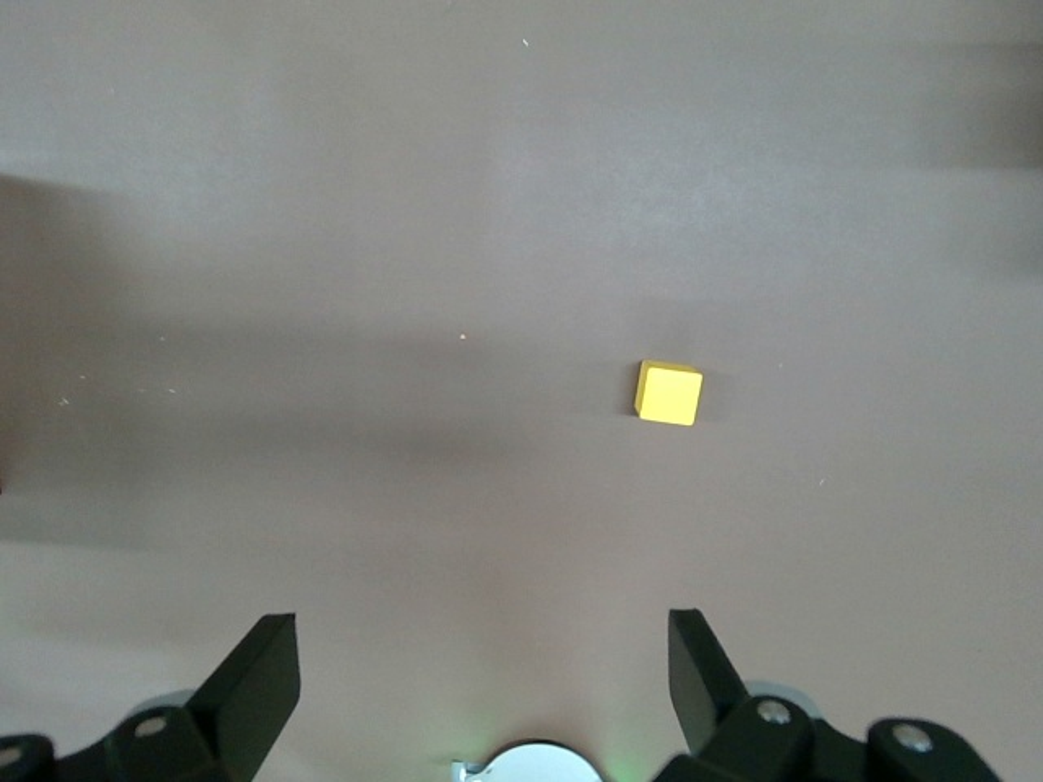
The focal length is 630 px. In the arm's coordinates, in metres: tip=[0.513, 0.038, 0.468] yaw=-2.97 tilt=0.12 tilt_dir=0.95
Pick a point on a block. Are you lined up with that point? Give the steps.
Block: pixel (667, 393)
Going straight down, the gripper lands at: (551, 357)
Gap right in the picture: about 0.107 m
Gap up in the picture: about -0.026 m
Picture right, in the arm's axes = (cos(yaw), sin(yaw)) = (cos(-2.97), sin(-2.97)) = (-0.985, -0.171)
Picture up, in the arm's axes = (-sin(yaw), cos(yaw)) = (0.171, -0.985)
Move = gap right * picture right + gap up * picture up = 0.107 * (-0.985, -0.171) + (-0.026) * (0.171, -0.985) = (-0.110, 0.007) m
Target = tip + move = (0.513, 0.038) + (-0.110, 0.007) = (0.403, 0.045) m
Length of the move = sqrt((-0.110)^2 + 0.007^2) = 0.110 m
Lined up (within 0.02 m)? 0.110 >= 0.02, so no
